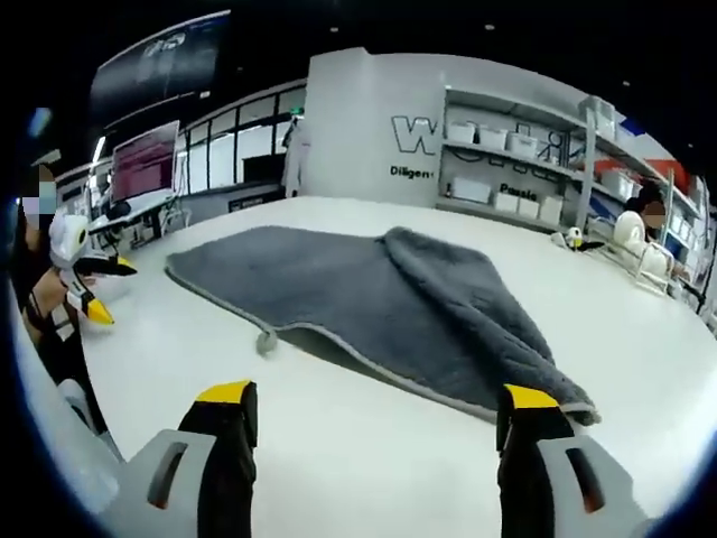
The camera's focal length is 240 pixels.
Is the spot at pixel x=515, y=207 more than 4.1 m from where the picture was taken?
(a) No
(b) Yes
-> a
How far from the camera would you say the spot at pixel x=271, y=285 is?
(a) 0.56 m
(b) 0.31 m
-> b
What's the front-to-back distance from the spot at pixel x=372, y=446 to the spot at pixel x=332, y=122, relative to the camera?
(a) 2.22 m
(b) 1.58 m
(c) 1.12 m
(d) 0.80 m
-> a
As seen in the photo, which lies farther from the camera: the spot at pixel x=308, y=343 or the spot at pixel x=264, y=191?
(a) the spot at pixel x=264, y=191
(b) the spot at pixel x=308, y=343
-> a
